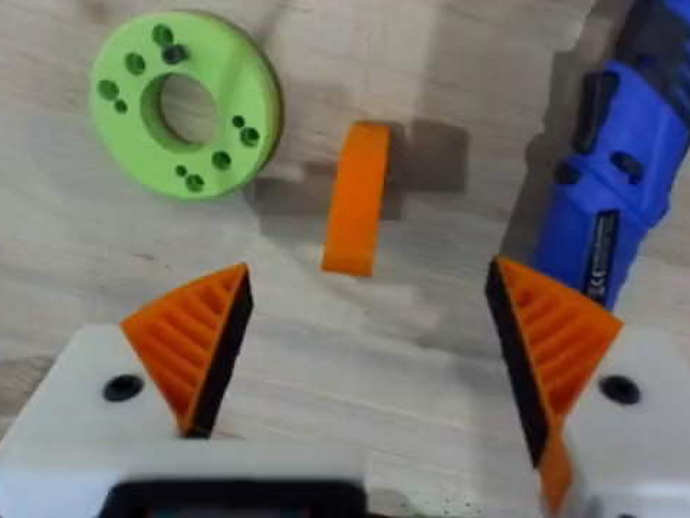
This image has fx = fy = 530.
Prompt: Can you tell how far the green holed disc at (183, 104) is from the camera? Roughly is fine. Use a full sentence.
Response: Along the camera's viewing axis, the green holed disc at (183, 104) is 267 mm out.

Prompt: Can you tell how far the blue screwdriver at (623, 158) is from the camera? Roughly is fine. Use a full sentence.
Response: Along the camera's viewing axis, the blue screwdriver at (623, 158) is 221 mm out.

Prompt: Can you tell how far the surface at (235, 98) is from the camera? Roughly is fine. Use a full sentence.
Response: Along the camera's viewing axis, the surface at (235, 98) is 245 mm out.

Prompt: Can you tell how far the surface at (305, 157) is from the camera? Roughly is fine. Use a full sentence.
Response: Along the camera's viewing axis, the surface at (305, 157) is 275 mm out.

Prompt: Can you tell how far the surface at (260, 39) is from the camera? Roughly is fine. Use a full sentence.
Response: Along the camera's viewing axis, the surface at (260, 39) is 252 mm out.

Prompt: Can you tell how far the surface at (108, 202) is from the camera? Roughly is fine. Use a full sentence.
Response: Along the camera's viewing axis, the surface at (108, 202) is 297 mm out.

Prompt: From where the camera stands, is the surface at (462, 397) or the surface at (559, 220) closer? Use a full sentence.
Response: Between the surface at (462, 397) and the surface at (559, 220), the one closer to the camera is the surface at (559, 220).

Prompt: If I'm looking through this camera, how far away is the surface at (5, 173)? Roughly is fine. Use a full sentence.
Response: The depth of the surface at (5, 173) is 294 mm.

